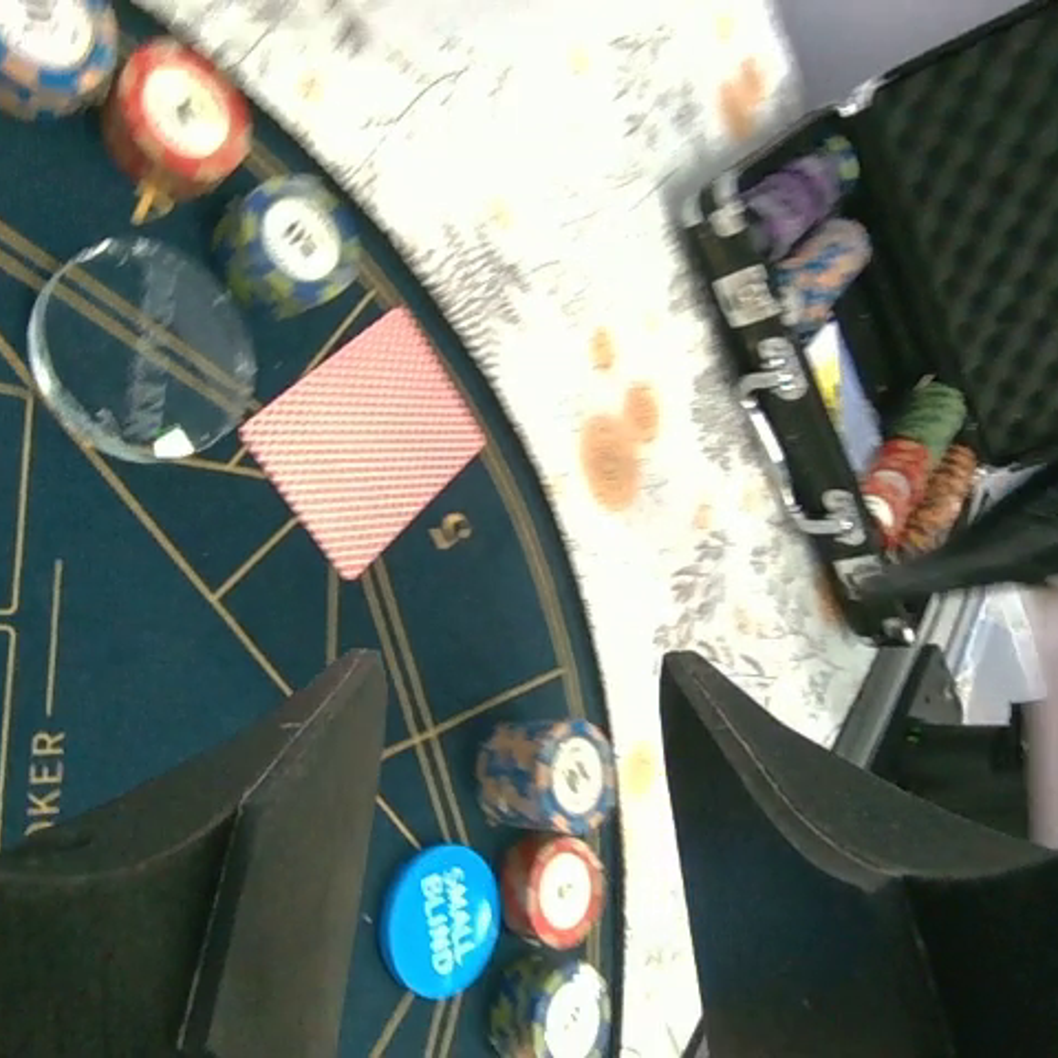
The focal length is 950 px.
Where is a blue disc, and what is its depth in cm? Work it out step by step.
Position in the image: (441, 915)
Edges: (439, 847), (439, 999)
Apparent size = 999 - 847 = 152 px
Actual size ≈ 5.0 cm
Distance from the camera = focal length · actual size / apparent size = 950 · 5.0 / 152 = 31.2 cm
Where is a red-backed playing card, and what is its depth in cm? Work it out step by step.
Position in the image: (362, 439)
Edges: (315, 368), (423, 508)
Apparent size = √((423 - 315)² + (508 - 368)²) = 177 px
Actual size ≈ 6.3 cm
Distance from the camera = focal length · actual size / apparent size = 950 · 6.3 / 177 = 33.8 cm
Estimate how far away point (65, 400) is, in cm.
25.6
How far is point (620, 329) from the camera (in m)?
0.463
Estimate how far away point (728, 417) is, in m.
0.527
